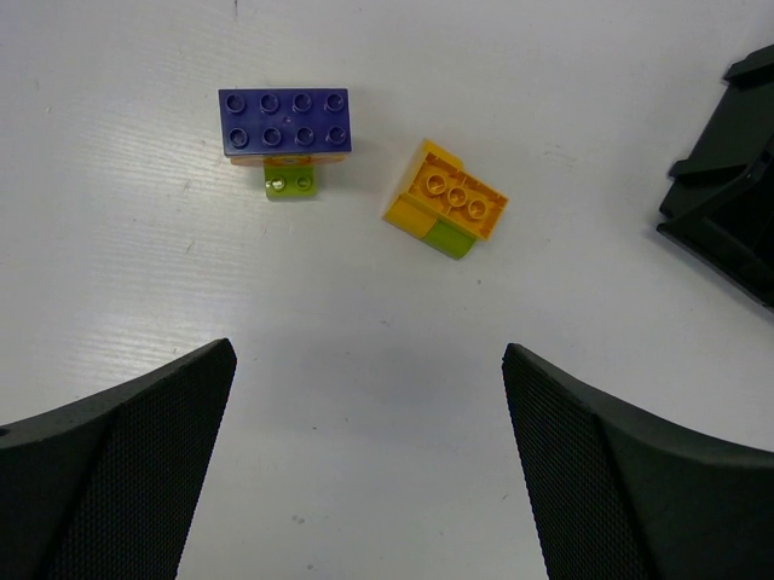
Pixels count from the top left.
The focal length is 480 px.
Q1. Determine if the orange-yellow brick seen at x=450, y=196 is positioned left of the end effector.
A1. no

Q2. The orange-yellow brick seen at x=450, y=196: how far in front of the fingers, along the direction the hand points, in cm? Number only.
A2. 16.7

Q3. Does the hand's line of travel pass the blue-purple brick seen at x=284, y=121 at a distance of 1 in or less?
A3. no

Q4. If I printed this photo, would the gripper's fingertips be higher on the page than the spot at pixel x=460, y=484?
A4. yes

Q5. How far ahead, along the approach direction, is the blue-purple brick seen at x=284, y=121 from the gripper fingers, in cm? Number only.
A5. 13.1

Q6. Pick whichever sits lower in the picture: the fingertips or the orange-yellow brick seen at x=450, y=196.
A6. the fingertips

